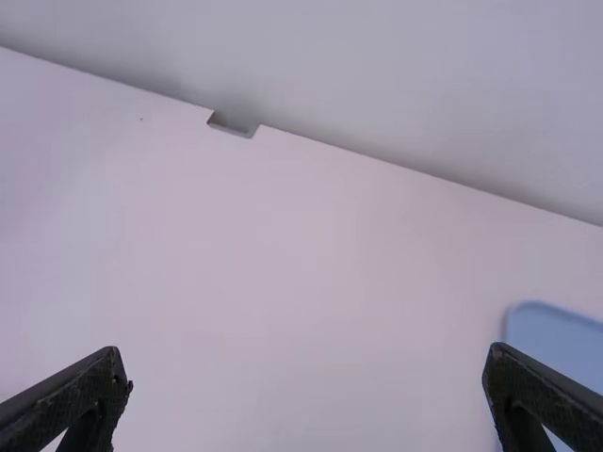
Can you tell how far the spot at (136, 94) is from the camera?
(A) 4.9 in (B) 12.4 in (C) 19.7 in (D) 7.8 in
C

Tell me how far into the scene the spot at (47, 246) sits, measured from the camera.
(A) 14.4 in (B) 6.9 in (C) 20.7 in (D) 10.0 in
A

Distance between the spot at (136, 94) and the spot at (143, 208) please
(A) 7.8 in (B) 11.3 in
A

Let me know the depth of the spot at (143, 208).
(A) 5.4 in (B) 9.3 in (C) 15.8 in
C

Check whether the distance from the camera to the spot at (573, 185) is below 10 in.
(A) No (B) Yes
A

Find the depth of the spot at (331, 217).
(A) 16.5 in (B) 32.4 in
A

The spot at (464, 356) and the spot at (207, 48): which of them is farther from the lens?
(A) the spot at (207, 48) (B) the spot at (464, 356)
A

Based on this photo, what's the distance between the spot at (47, 246) and the spot at (207, 48)?
(A) 11.4 in (B) 20.7 in
A

